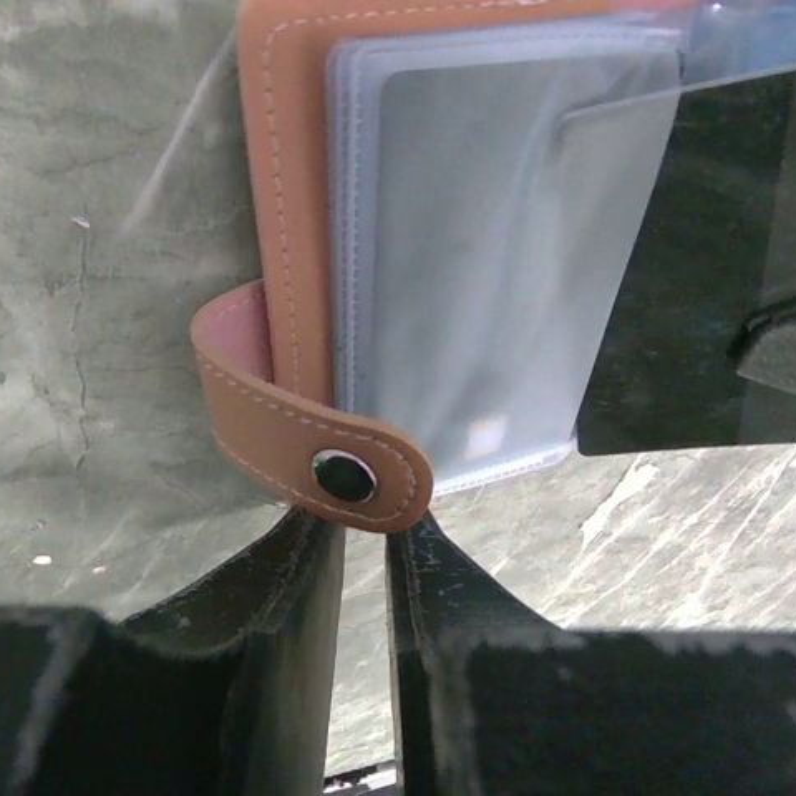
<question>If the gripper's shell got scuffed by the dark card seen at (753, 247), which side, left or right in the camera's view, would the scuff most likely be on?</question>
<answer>right</answer>
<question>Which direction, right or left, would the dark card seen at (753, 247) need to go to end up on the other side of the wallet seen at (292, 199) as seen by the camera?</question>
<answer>left</answer>
